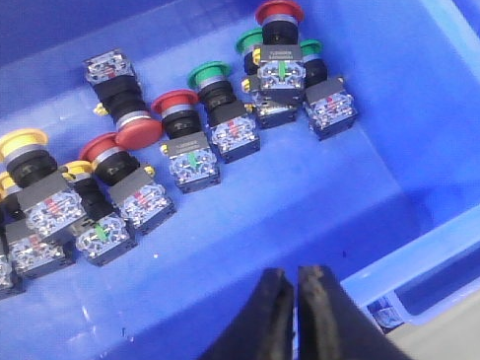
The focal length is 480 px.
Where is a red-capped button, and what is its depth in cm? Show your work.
Pixel: (276, 6)
Endpoints: (256, 11), (301, 9)
Span in pixels = sqrt((301 - 256)**2 + (11 - 9)**2) = 45 px
Physical span ~ 3.6 cm
Depth = focal length * physical span / span in pixels = 480 * 3.6 / 45 = 38.4 cm
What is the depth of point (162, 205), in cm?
36.4
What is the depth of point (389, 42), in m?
0.319
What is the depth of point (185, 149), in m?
0.375
